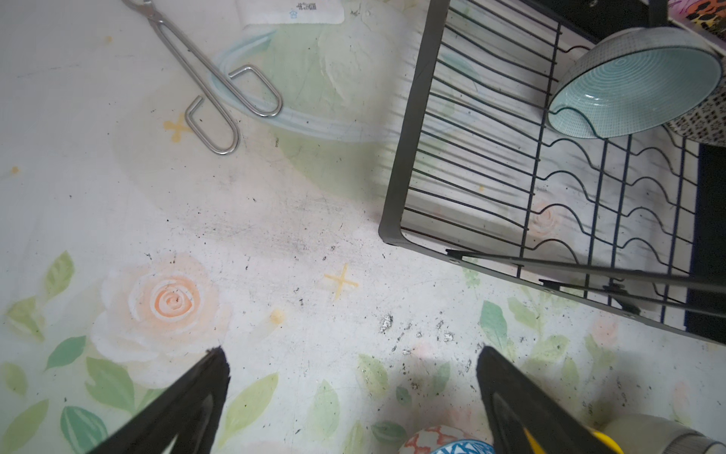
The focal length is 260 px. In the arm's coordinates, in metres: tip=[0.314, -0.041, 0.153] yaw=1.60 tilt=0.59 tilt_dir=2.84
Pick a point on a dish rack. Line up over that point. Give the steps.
Dish rack: pixel (568, 216)
Spot straight below the gripper: (318, 293)
Error right in the image ~ 0.294 m
Error up in the image ~ 0.070 m
Image right, in the arm's axes = (cos(yaw), sin(yaw)) = (cos(1.60), sin(1.60)) = (-0.029, 1.000)
Image up, in the arm's axes = (-sin(yaw), cos(yaw)) = (-1.000, -0.029)
Move = error right * image right + error up * image up = 0.294 * (-0.029, 1.000) + 0.070 * (-1.000, -0.029) = (-0.079, 0.292) m
Goal = tip + move = (0.314, -0.041) + (-0.079, 0.292) = (0.235, 0.251) m
Distance to move = sqrt((-0.079)**2 + 0.292**2) = 0.302 m
Lined up already (within 0.02 m)? 0.302 >= 0.02, so no
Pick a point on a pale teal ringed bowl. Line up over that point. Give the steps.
Pale teal ringed bowl: pixel (649, 73)
Spot straight below the gripper: (318, 293)
Error right in the image ~ 0.302 m
Error up in the image ~ 0.189 m
Image right, in the arm's axes = (cos(yaw), sin(yaw)) = (cos(1.60), sin(1.60)) = (-0.029, 1.000)
Image up, in the arm's axes = (-sin(yaw), cos(yaw)) = (-1.000, -0.029)
Move = error right * image right + error up * image up = 0.302 * (-0.029, 1.000) + 0.189 * (-1.000, -0.029) = (-0.198, 0.297) m
Goal = tip + move = (0.314, -0.041) + (-0.198, 0.297) = (0.116, 0.256) m
Distance to move = sqrt((-0.198)**2 + 0.297**2) = 0.357 m
Lined up already (within 0.02 m)? 0.357 >= 0.02, so no
